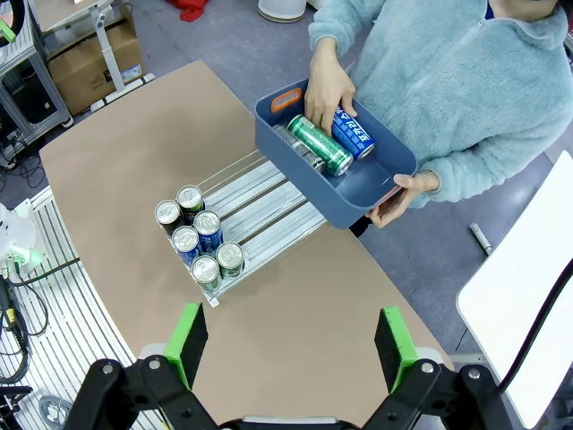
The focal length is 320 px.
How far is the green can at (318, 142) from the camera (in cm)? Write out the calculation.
Real size ~ 14.1 cm
Edge pixels: (294, 118), (346, 170)
Size in pixels = sqrt((346 - 294)**2 + (170 - 118)**2) = 74 px
Distance = focal length * real size / size in pixels = 320 * 14.1 / 74 = 61.0 cm
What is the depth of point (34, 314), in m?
0.715
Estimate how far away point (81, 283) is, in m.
0.771
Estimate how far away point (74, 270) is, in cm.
77.2
